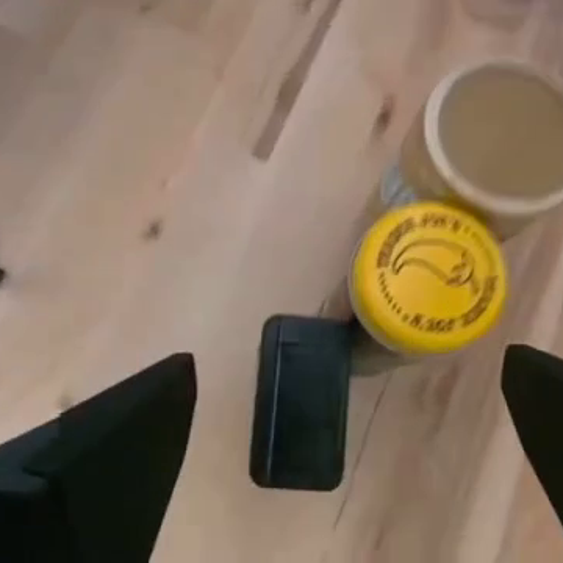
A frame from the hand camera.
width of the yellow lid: 1.9 inches
